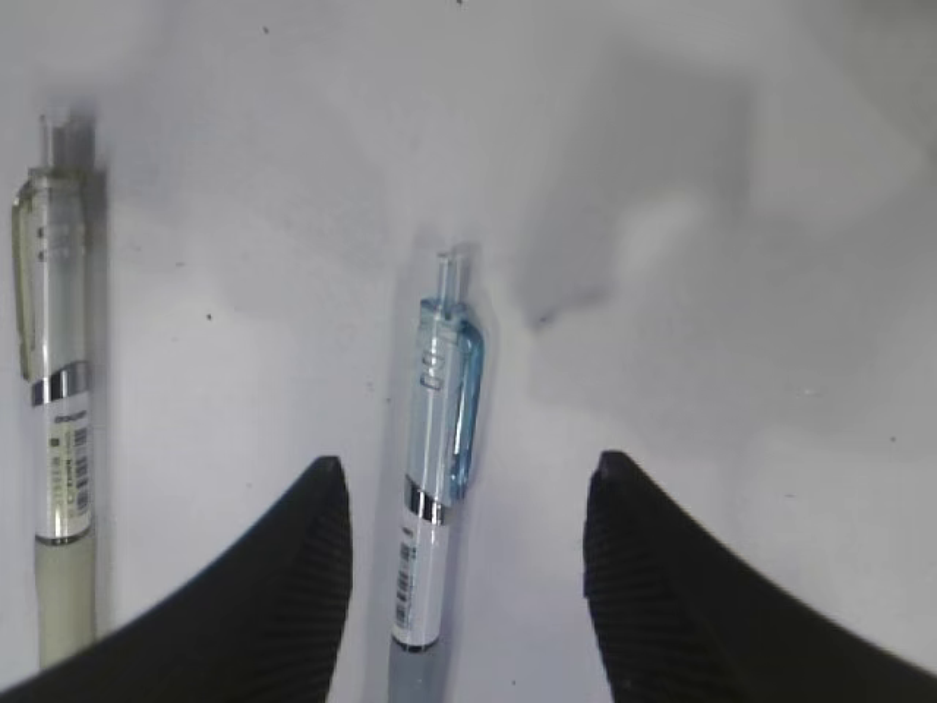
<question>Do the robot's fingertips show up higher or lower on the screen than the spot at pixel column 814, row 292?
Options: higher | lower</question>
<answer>lower</answer>
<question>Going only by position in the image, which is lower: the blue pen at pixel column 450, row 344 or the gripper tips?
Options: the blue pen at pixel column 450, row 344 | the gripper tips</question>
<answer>the gripper tips</answer>
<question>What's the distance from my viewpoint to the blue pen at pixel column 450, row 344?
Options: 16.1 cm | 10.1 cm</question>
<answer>16.1 cm</answer>
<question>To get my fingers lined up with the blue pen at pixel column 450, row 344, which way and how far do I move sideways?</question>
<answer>0.2 cm to the left</answer>
